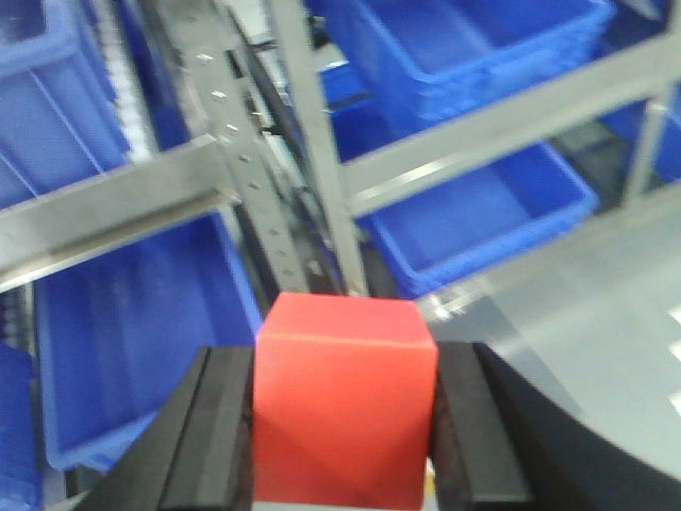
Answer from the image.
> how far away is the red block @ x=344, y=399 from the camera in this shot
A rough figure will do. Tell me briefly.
Maybe 10 centimeters.
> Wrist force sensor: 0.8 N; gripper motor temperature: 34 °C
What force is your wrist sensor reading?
My wrist force sensor reads 0.8 N.
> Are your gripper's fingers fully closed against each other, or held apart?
Held apart, around an object
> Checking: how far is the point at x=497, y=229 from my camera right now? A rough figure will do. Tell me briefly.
It's about 113 centimeters away.
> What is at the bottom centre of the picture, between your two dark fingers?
An orange-red block-shaped object
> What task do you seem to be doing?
Moving a held item near storage shelves
